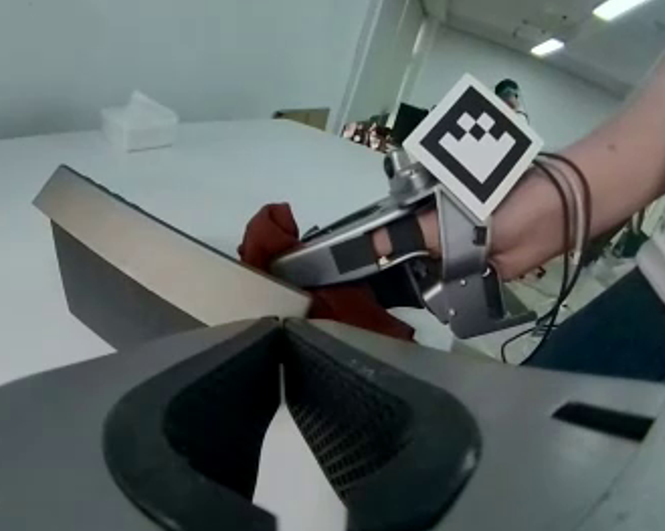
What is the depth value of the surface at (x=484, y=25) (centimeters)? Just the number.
356.3
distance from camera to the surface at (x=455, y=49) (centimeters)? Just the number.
385.6
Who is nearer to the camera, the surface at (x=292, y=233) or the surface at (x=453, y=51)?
surface at (x=292, y=233)
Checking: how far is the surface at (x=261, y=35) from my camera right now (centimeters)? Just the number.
73.6
